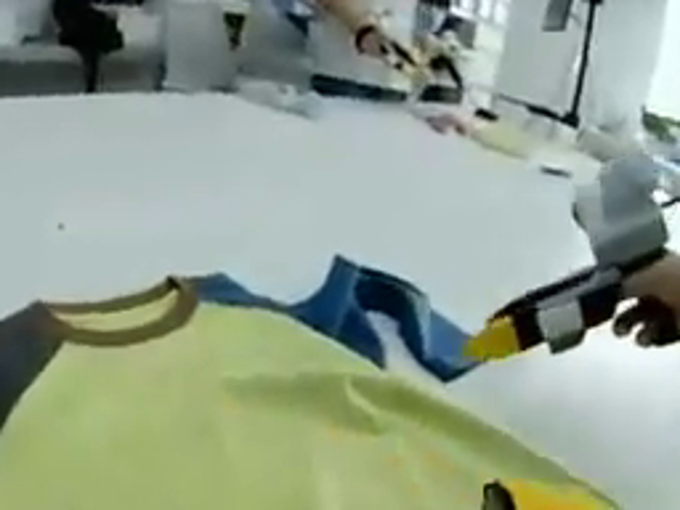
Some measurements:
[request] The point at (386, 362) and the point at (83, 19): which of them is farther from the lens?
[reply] The point at (83, 19)
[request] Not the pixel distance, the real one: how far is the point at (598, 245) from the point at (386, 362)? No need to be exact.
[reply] 19 centimetres
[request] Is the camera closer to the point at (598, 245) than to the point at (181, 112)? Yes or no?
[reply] Yes
